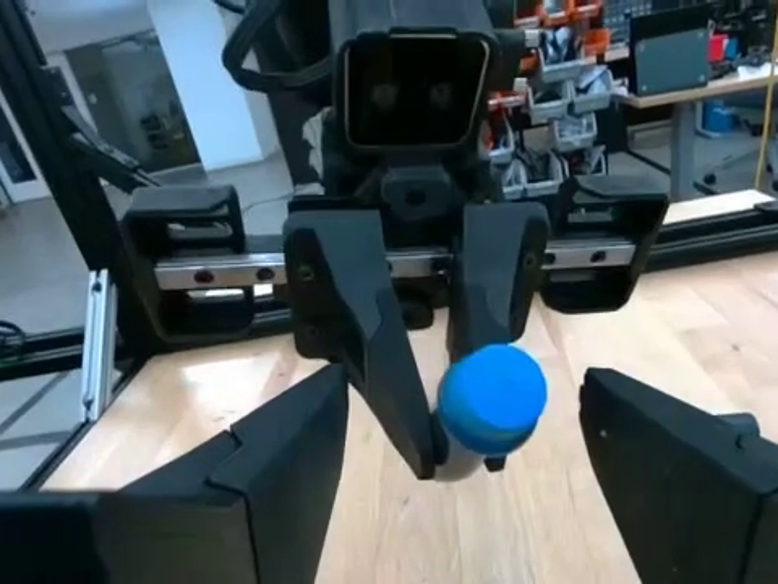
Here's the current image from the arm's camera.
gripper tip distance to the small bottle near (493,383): 1.8 centimetres
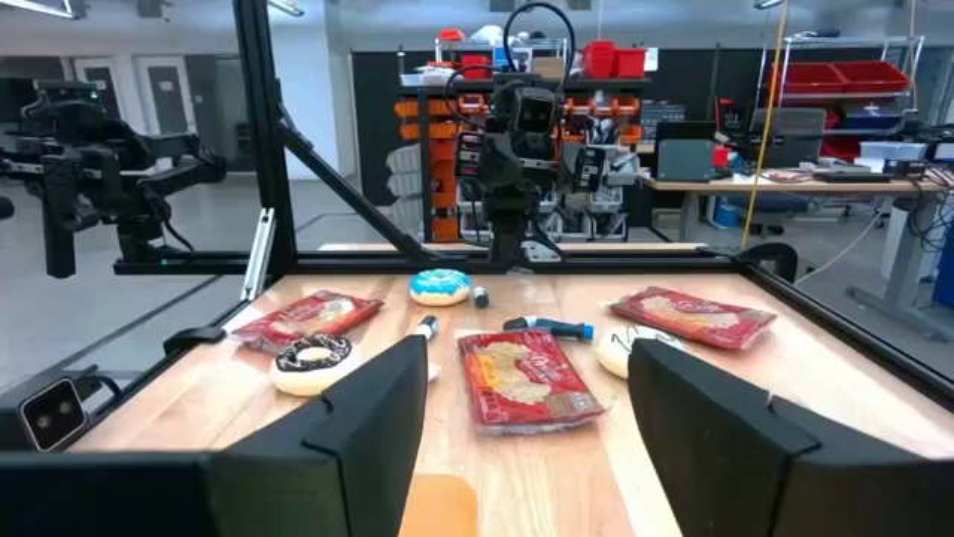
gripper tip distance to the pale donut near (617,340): 39.2 centimetres
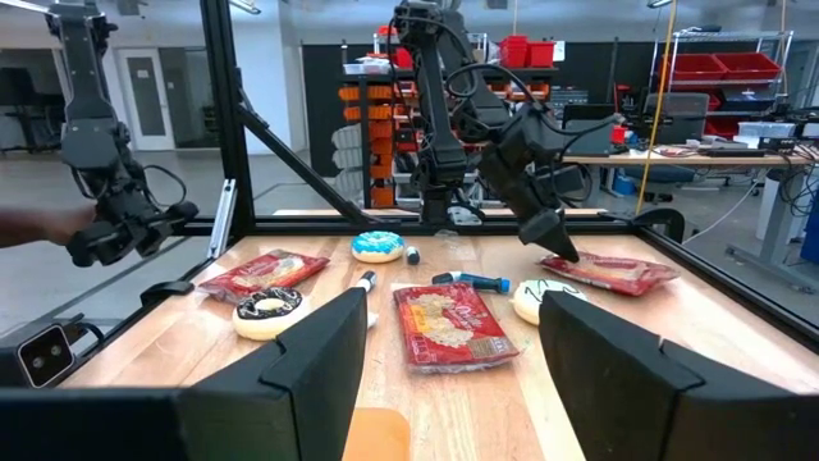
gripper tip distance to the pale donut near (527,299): 38.2 centimetres
